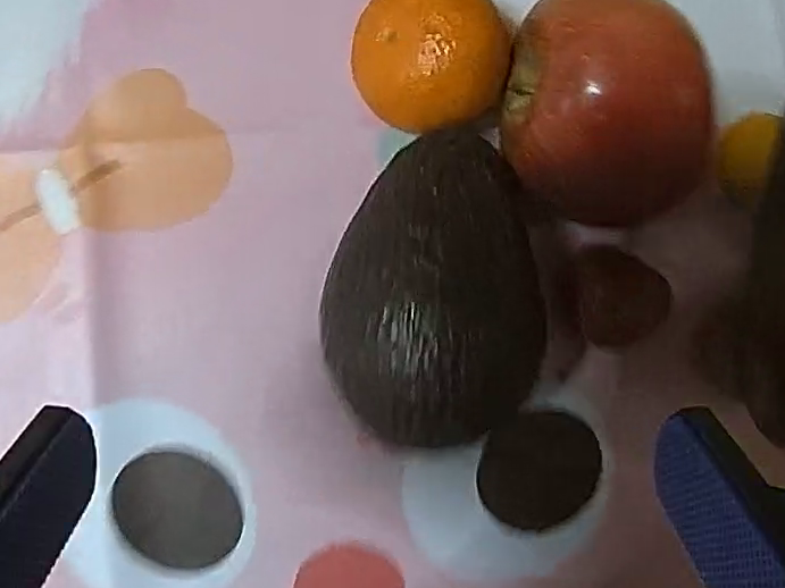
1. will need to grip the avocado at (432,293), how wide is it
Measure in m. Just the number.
0.053
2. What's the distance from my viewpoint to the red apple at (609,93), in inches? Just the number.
6.1
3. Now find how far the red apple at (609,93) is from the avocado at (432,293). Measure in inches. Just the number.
2.4
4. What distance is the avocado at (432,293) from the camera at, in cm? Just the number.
15.5
